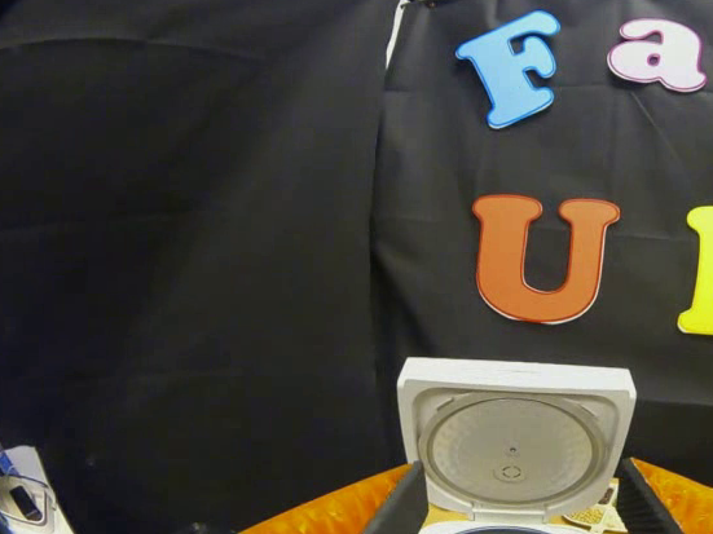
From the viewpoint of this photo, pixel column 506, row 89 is 816 millimetres away.
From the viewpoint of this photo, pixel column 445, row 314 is 881 millimetres away.
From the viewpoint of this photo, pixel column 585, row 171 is 717 millimetres away.
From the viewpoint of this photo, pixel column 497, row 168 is 831 millimetres away.
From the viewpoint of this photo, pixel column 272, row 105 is 788 millimetres away.
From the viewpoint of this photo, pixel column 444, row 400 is 359 millimetres away.
